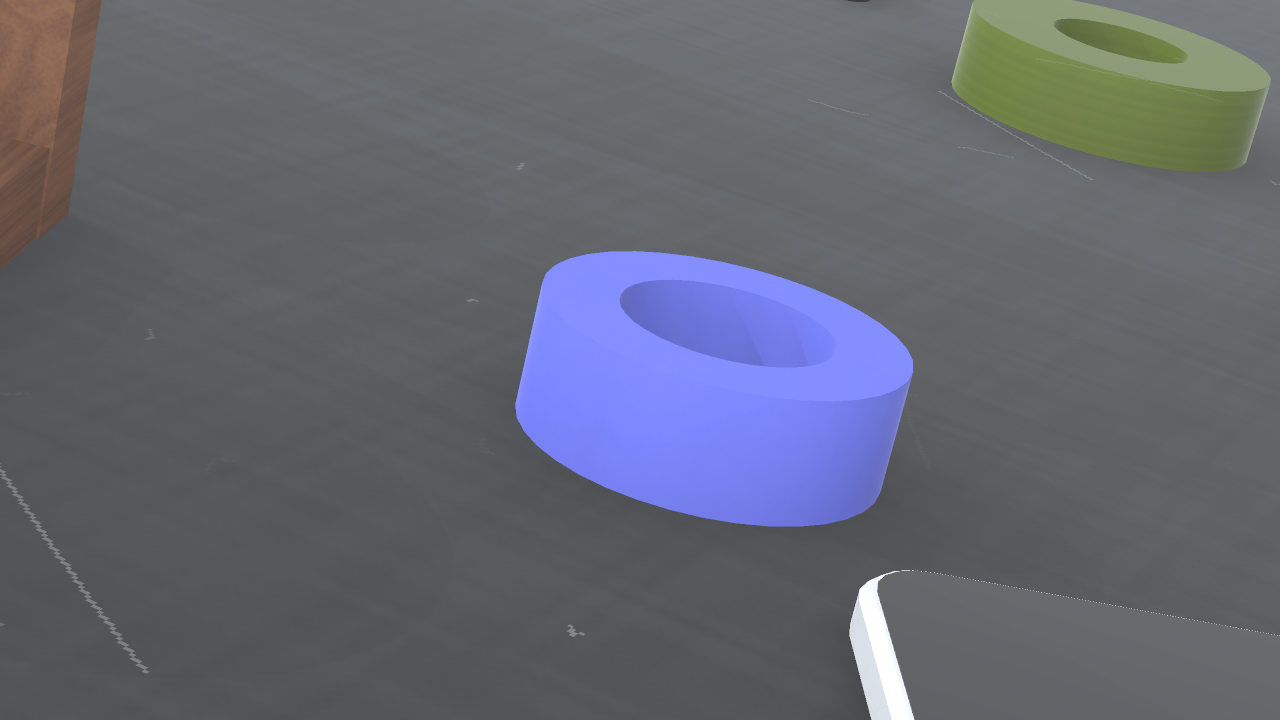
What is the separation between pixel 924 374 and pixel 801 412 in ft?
0.272

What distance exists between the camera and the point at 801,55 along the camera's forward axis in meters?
0.649

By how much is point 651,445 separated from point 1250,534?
10.1 centimetres

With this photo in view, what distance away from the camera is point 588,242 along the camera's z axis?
486 millimetres

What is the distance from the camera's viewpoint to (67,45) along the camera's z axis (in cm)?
41.8

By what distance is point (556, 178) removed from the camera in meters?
0.517

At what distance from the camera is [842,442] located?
15.26 inches

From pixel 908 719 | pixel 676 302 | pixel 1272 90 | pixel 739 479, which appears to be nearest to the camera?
pixel 908 719

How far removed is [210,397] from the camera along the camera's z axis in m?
0.386

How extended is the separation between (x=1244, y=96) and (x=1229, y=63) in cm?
2.6

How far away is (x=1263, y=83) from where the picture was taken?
0.639 m

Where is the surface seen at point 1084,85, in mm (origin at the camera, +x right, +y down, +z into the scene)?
(97, -60, 619)

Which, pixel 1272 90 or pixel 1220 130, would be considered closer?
pixel 1220 130

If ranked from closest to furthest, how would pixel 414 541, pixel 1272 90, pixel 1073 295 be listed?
pixel 414 541
pixel 1073 295
pixel 1272 90

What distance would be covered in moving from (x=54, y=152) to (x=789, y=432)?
0.124m

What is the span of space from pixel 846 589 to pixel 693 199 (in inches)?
6.41

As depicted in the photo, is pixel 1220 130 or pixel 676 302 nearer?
pixel 676 302

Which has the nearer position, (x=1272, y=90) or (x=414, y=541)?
(x=414, y=541)

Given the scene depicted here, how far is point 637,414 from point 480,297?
0.072 m

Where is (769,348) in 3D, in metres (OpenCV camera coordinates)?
(0.019, -0.002, 0.420)

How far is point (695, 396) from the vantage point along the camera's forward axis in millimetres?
379

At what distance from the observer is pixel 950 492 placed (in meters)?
0.414

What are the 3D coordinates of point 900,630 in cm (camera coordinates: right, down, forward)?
(3.2, 3.3, 34.5)
